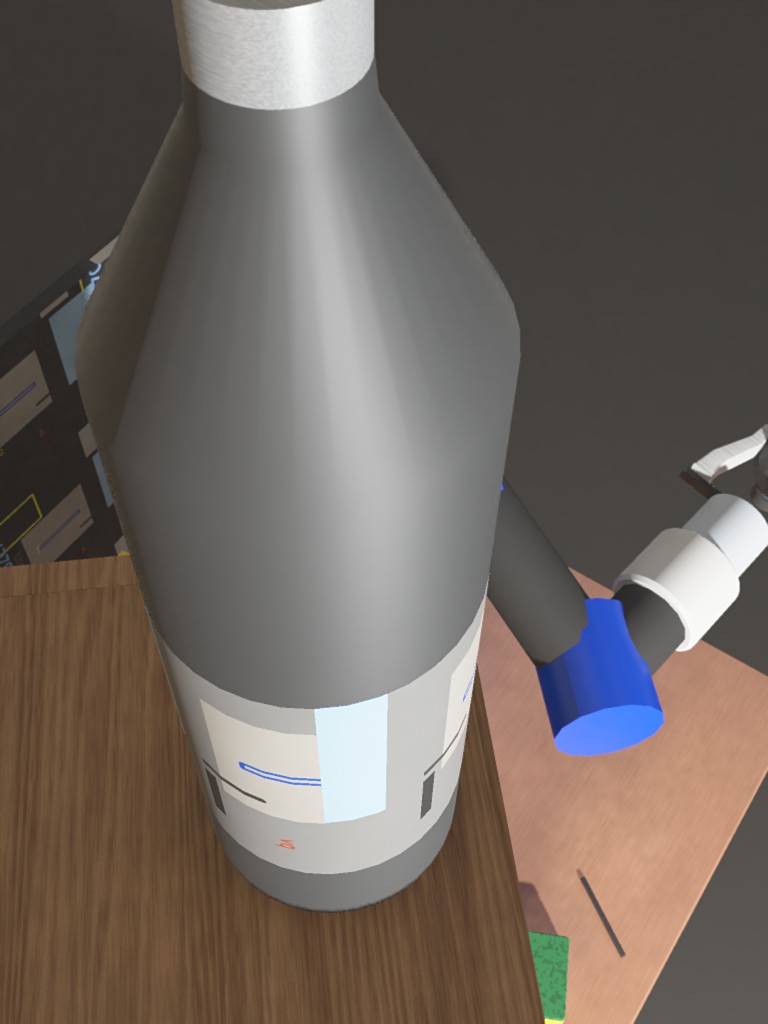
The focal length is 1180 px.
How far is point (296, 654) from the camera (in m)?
0.25
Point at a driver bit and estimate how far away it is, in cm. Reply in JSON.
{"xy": [603, 917], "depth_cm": 100.2}
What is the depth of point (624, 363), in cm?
252.5
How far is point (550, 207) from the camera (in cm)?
281.4
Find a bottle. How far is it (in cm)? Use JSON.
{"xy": [305, 448], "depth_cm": 20.4}
